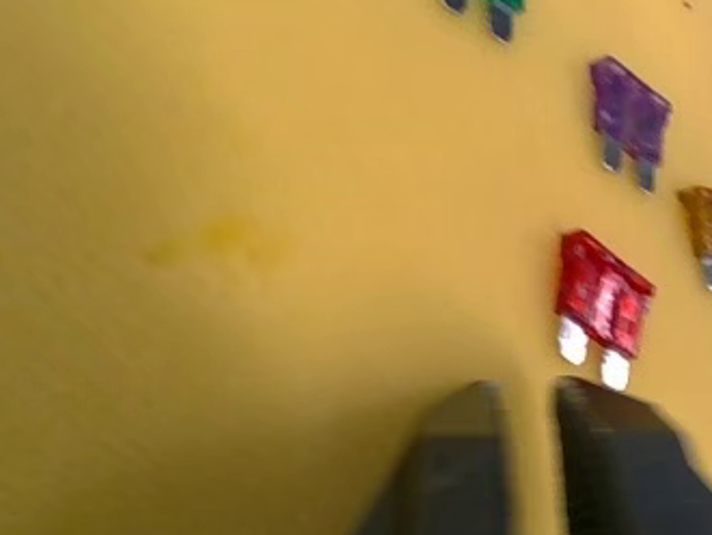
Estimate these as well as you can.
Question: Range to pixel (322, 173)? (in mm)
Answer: 101

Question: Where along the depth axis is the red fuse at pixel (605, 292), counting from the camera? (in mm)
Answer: 127

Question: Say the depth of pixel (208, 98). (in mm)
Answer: 95

